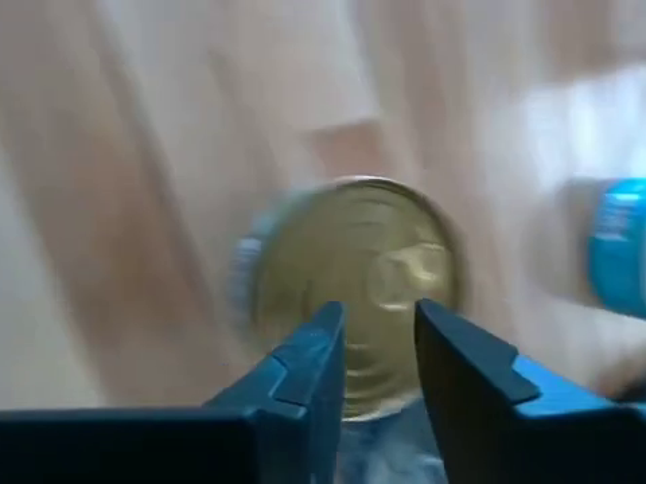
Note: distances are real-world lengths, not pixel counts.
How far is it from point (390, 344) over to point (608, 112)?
0.195 m

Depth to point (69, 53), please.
0.140 m

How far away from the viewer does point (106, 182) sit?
0.148 m

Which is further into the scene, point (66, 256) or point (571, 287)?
point (571, 287)

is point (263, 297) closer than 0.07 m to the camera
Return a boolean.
false

